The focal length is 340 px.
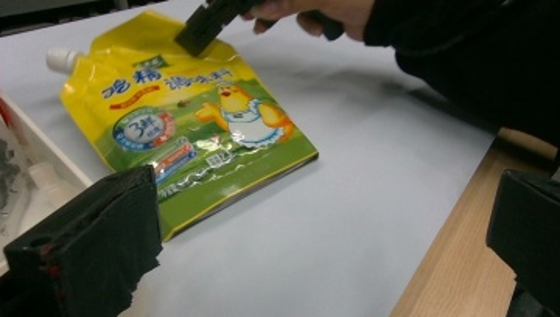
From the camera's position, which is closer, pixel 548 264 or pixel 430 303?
pixel 548 264

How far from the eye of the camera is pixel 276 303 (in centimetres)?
18.1

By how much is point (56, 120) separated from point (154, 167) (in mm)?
129

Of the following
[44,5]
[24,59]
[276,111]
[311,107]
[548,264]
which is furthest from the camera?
[44,5]

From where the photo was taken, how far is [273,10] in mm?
282

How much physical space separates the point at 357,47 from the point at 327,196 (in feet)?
0.906

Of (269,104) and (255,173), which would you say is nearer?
(255,173)

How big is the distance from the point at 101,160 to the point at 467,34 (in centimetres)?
30.3

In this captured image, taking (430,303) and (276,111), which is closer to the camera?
(430,303)

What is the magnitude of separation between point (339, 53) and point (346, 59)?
19 mm

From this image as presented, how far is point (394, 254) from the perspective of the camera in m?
0.210

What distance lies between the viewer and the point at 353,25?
0.303 meters

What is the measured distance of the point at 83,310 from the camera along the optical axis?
0.060 meters

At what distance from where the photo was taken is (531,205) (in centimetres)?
7.3

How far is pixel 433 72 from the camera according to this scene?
0.303 m

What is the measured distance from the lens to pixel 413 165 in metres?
0.275

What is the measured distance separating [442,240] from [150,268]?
22.2 centimetres

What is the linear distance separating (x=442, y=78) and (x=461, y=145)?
6.3cm

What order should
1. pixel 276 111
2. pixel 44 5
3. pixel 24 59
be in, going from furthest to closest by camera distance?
pixel 44 5
pixel 24 59
pixel 276 111

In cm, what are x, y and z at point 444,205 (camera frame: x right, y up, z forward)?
(12.1, -3.5, 24.3)

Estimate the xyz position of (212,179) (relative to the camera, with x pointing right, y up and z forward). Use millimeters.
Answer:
(-45, -14, 226)

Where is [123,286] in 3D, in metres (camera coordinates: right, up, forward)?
(-0.033, -0.027, 0.072)

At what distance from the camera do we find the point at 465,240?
24.2 cm
